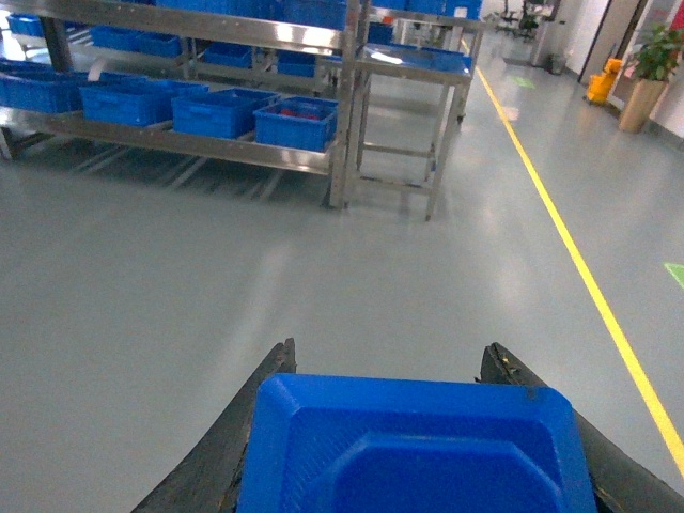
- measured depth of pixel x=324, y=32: 1800 mm
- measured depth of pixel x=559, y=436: 64 mm
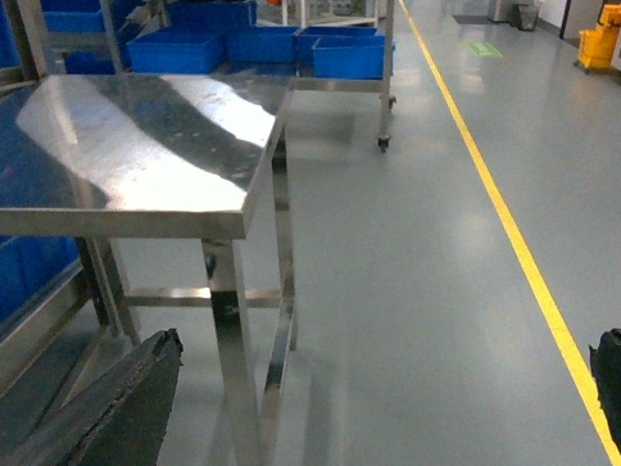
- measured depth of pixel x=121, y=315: 1468 mm
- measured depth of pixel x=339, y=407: 1331 mm
